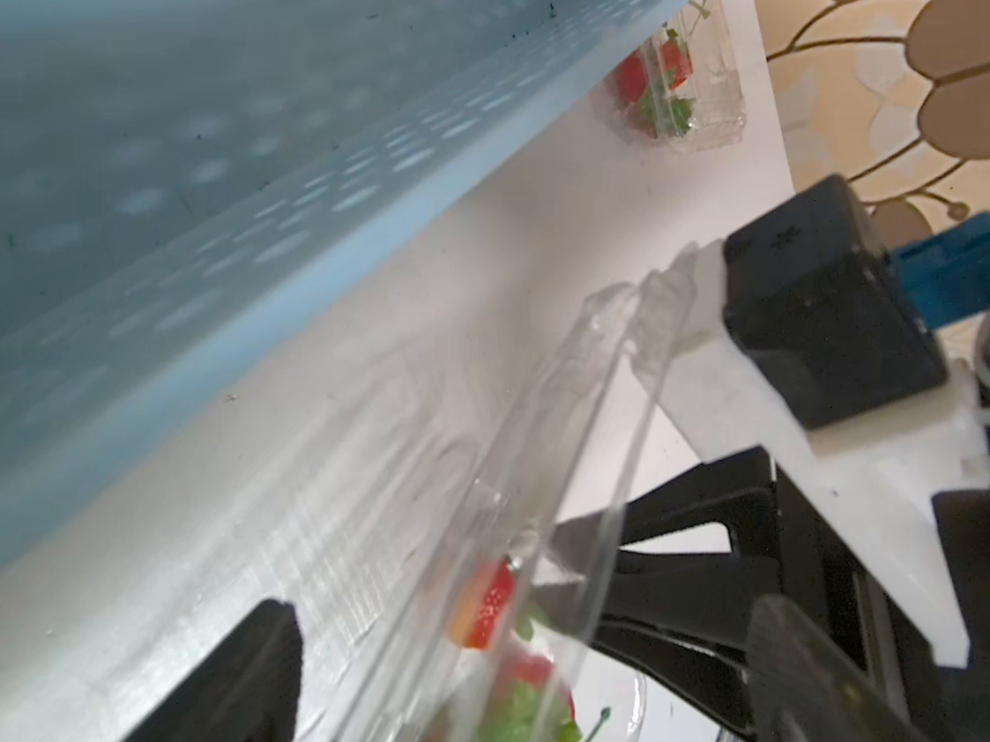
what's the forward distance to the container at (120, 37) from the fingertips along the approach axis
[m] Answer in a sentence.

In the gripper's forward direction, the gap from the tips to the container at (120, 37) measures 0.078 m.

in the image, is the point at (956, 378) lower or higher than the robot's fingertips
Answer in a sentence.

In the image, the point at (956, 378) appears higher than the robot's fingertips.

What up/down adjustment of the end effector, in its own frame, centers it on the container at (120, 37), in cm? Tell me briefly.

Move the gripper 7.7 cm up.

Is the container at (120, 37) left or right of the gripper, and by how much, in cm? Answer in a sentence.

The sideways correction needed to align the end effector with the container at (120, 37) is 9.0 cm left.

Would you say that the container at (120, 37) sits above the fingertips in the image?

Yes.

